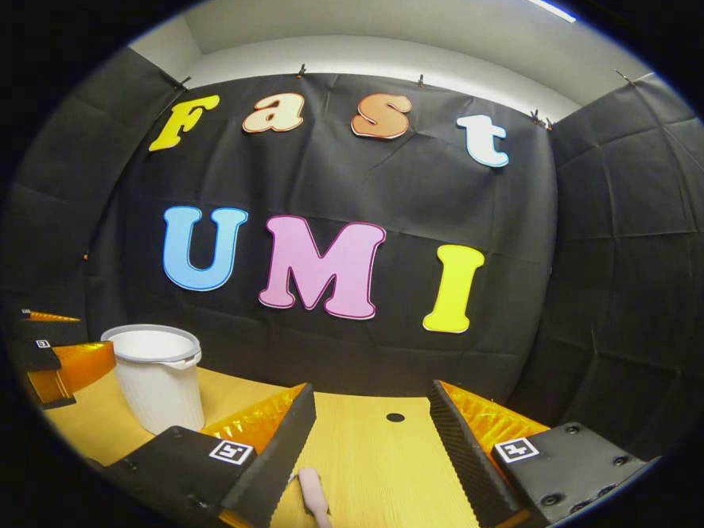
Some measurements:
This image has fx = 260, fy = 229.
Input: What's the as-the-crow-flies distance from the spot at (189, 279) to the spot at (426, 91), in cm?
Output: Somewhere around 113.3 cm.
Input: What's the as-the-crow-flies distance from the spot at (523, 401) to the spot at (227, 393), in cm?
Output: Somewhere around 96.9 cm.
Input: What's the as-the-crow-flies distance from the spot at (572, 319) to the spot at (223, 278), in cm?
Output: Somewhere around 109.3 cm.
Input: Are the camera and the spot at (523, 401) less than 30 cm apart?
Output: No
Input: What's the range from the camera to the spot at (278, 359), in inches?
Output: I'd say 26.5 in.
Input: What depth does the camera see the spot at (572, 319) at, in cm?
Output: The camera is 56.2 cm from the spot at (572, 319).
